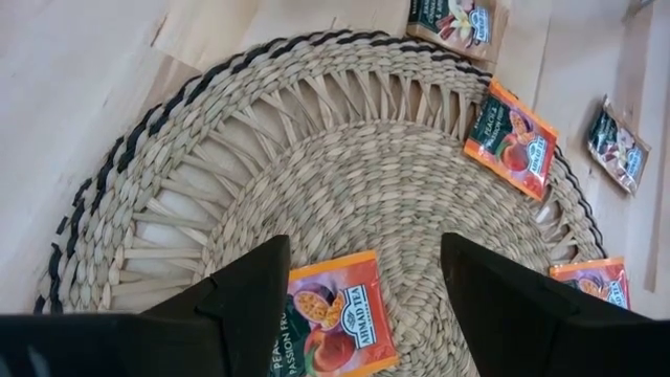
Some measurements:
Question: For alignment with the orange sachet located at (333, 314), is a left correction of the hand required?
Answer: Yes

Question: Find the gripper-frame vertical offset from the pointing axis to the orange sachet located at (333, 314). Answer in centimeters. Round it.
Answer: The gripper should go 7 centimeters down.

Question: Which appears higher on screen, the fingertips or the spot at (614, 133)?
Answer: In the frame, the spot at (614, 133) appears higher than the fingertips.

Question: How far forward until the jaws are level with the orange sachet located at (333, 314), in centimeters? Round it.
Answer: 5 centimeters or so.

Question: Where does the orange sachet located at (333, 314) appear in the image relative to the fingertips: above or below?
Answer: The orange sachet located at (333, 314) appears below the fingertips in the image.

